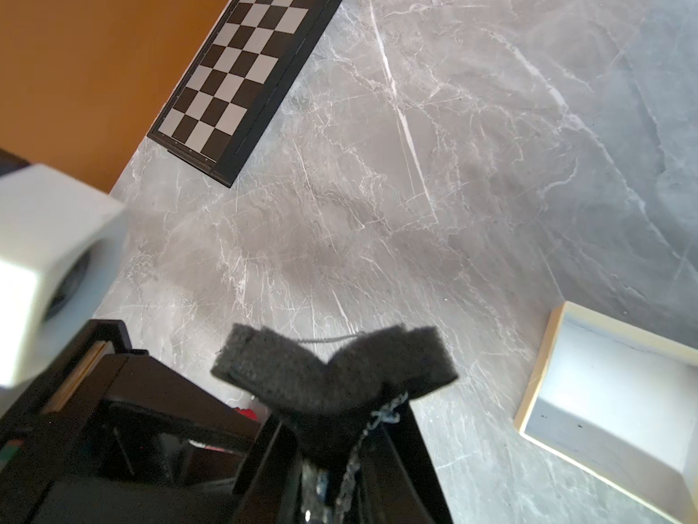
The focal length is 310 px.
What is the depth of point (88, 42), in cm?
46.1
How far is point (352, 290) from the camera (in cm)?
29.1
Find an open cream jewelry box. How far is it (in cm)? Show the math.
Location: (632, 413)
Edges: (610, 485), (665, 338)
Apparent size = √((665 - 610)² + (485 - 338)²) = 157 px
Physical size ≈ 8.9 cm
Depth = focal length × physical size / apparent size = 310 × 8.9 / 157 = 17.6 cm
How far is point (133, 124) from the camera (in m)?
0.548
